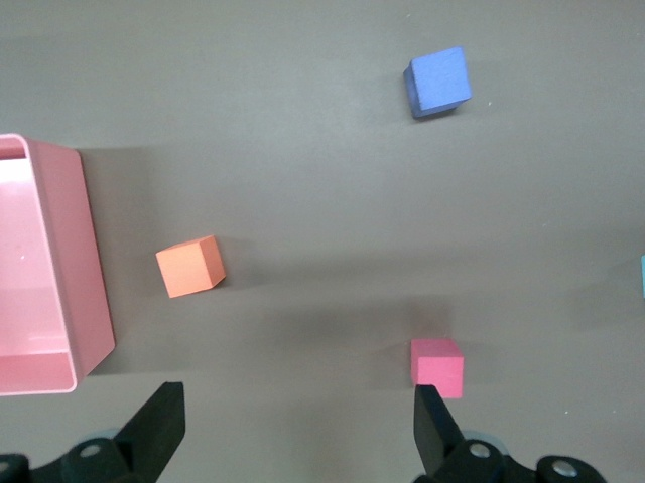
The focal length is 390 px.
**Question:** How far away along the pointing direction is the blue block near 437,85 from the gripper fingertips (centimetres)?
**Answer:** 30.3

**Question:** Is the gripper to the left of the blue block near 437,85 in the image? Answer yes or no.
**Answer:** Yes

